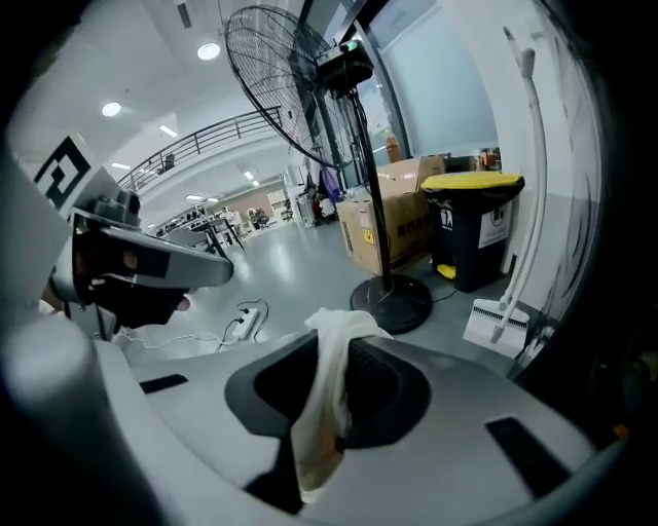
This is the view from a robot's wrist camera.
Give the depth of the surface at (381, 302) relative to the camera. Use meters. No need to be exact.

0.71 meters.

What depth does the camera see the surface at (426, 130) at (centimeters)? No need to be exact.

104 centimeters.

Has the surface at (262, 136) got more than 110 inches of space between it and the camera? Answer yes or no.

Yes.

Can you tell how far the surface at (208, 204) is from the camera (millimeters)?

4551 millimeters.

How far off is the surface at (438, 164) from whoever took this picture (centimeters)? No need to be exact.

86 centimeters.

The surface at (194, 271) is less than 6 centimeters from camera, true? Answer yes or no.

No.

